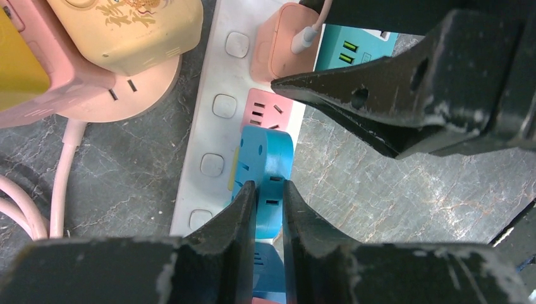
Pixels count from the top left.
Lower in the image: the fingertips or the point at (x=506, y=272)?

the point at (x=506, y=272)

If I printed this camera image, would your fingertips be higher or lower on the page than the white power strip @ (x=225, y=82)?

lower

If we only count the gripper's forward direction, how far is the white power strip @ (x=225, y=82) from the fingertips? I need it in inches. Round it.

3

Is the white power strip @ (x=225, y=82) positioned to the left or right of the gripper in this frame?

left

